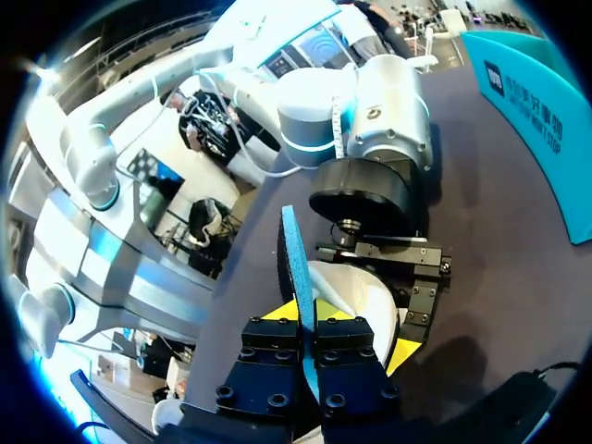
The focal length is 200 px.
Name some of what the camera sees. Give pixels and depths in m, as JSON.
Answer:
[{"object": "thin blue insole", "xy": [294, 254], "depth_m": 0.097}]

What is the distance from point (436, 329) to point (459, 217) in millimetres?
123

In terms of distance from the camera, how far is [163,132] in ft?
6.606

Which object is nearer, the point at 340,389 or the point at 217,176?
the point at 340,389

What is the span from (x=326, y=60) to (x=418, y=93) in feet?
7.619

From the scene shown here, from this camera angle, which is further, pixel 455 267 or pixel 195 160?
pixel 195 160

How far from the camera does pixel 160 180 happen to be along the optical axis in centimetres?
207.0

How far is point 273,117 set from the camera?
299 millimetres

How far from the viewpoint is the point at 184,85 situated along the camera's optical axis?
2.123 meters

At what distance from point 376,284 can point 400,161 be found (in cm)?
10.3

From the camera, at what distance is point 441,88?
297mm

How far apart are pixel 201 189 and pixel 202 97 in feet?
5.519

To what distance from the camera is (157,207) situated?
2041mm

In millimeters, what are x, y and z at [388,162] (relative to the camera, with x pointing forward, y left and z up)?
(154, -70, 57)

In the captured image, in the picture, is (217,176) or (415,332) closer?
(415,332)

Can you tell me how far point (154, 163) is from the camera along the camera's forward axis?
1.983m

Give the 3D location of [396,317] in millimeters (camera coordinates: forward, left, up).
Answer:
(124, -65, -68)

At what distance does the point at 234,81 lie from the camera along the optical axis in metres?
0.313
